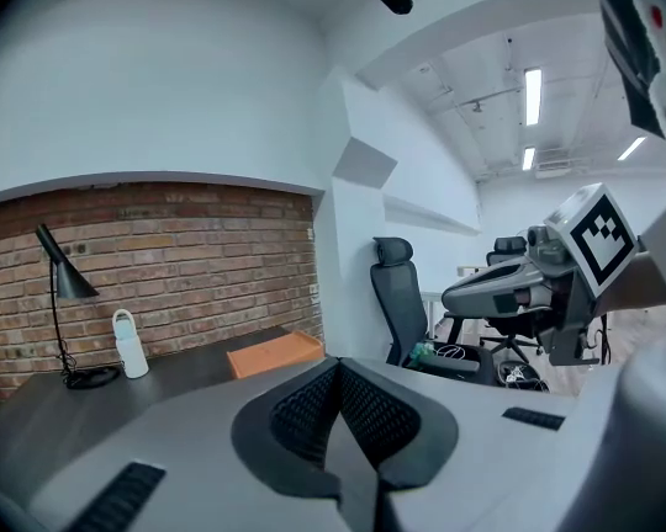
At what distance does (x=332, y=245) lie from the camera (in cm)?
96.2

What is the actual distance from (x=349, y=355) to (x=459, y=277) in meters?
3.172

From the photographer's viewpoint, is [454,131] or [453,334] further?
[454,131]

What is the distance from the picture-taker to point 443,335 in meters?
2.084

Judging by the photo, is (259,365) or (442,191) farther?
(442,191)

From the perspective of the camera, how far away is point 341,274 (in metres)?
0.934

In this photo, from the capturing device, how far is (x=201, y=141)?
0.567 meters

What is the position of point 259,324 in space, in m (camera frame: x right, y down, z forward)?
(-0.359, 0.285, 0.859)

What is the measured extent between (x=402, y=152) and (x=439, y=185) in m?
0.989

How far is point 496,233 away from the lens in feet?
14.449

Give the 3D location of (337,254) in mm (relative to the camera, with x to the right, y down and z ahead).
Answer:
(21, -60, 941)

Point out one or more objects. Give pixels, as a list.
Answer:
- brick wall [160, 259]

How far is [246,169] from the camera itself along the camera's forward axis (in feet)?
2.271

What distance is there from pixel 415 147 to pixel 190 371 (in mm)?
2559

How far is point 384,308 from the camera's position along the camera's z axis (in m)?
0.868

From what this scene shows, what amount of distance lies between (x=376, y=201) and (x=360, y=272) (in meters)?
0.486

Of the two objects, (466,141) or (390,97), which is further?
(466,141)

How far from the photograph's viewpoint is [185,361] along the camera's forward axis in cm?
55.0
